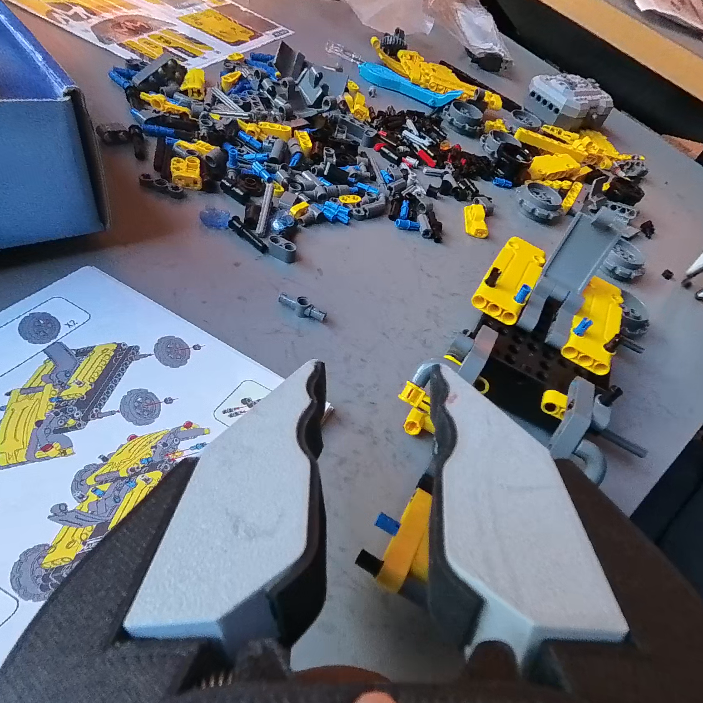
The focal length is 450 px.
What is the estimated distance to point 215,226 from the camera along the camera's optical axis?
0.833 ft

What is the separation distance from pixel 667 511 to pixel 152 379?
36.4cm

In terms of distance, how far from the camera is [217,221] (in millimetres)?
254

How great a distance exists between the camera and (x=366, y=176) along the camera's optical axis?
321 mm

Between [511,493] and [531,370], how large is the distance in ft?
0.414

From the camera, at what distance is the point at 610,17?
0.600 m

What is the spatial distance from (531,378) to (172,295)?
166mm

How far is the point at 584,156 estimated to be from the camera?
431mm

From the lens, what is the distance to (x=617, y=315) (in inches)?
9.06

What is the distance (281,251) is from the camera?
246 millimetres

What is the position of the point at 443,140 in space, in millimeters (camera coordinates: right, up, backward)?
(78, 171, -392)

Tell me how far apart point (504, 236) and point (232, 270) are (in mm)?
196

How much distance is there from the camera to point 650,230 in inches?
15.19

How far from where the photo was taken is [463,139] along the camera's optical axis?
1.374ft

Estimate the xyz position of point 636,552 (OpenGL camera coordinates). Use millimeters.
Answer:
(47, -33, -67)

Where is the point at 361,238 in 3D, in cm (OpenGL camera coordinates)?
(0.7, 6.6, -28.2)

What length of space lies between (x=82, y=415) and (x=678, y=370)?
0.321m
